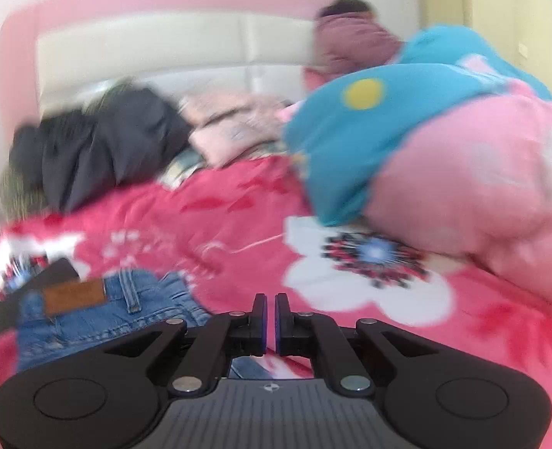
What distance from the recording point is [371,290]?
0.283m

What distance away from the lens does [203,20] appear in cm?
68.2

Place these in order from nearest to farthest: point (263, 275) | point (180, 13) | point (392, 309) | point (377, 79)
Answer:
point (392, 309) < point (263, 275) < point (377, 79) < point (180, 13)

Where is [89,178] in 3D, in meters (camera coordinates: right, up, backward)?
(-0.329, 0.084, -0.430)

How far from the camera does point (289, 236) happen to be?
367 millimetres

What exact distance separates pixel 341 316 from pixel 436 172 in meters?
0.179

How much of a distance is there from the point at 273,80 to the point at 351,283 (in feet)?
2.628

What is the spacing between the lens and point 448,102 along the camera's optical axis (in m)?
0.294

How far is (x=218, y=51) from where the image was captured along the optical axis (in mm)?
743

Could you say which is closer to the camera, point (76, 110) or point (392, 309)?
point (392, 309)

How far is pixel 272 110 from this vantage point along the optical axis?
2.356ft

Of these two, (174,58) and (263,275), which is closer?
(263,275)

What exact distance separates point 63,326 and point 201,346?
0.666 ft

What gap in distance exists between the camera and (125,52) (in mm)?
591

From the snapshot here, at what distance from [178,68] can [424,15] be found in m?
1.799

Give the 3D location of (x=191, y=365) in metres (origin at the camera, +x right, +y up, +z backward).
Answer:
(-0.020, -0.033, -0.061)

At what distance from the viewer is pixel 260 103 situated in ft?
2.315

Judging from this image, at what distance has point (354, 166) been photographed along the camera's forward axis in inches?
13.52

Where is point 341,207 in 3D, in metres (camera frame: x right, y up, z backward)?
(0.086, 0.022, -0.375)

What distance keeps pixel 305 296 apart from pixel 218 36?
807 millimetres

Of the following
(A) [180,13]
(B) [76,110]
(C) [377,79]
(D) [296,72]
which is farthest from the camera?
(D) [296,72]

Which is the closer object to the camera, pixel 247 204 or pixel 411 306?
pixel 411 306

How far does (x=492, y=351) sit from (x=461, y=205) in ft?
0.501
